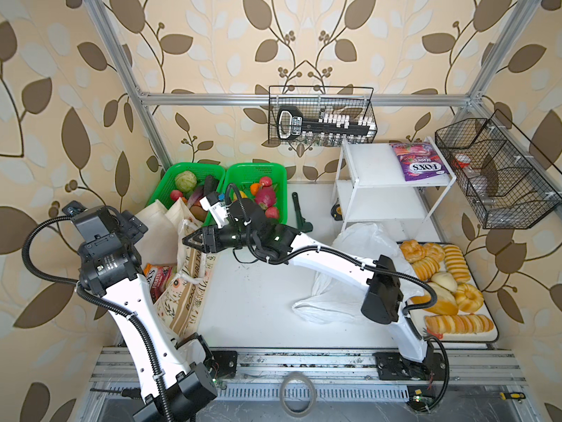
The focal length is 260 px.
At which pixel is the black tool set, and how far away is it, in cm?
(291, 123), 84.9 cm
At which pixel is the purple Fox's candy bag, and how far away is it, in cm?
(419, 160), 78.8 cm
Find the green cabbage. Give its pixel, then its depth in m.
(185, 181), 1.119 m
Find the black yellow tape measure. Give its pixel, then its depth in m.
(335, 214), 1.073 m
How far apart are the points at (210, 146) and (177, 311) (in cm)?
68.5
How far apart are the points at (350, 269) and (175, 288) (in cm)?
47.1
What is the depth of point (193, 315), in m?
0.830
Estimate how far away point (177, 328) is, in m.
0.694
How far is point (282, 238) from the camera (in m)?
0.574
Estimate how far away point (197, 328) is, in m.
0.817
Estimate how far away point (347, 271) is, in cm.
51.4
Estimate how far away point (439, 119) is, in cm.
100.8
